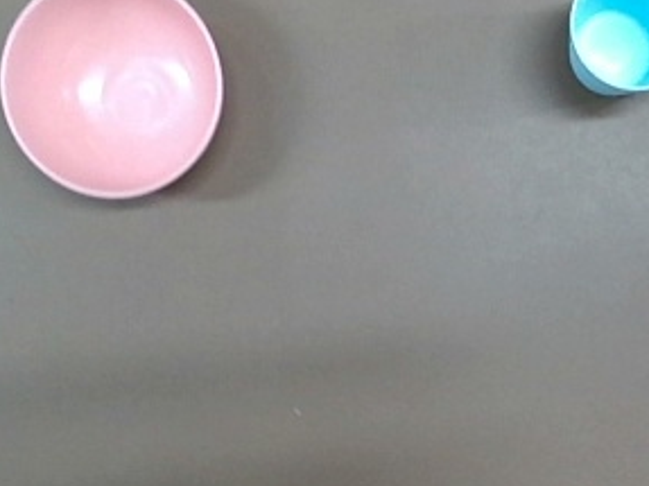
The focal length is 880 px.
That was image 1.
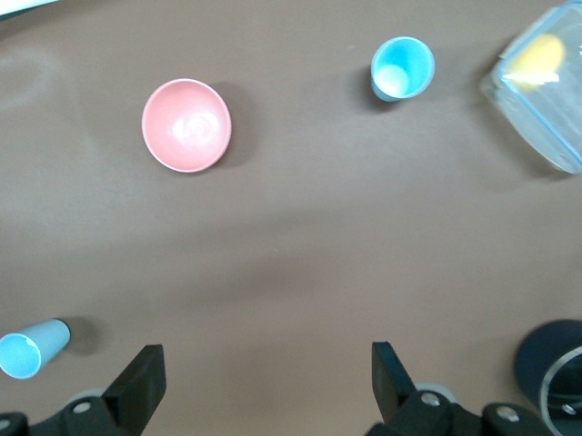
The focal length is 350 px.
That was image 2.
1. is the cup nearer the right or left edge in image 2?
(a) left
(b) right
a
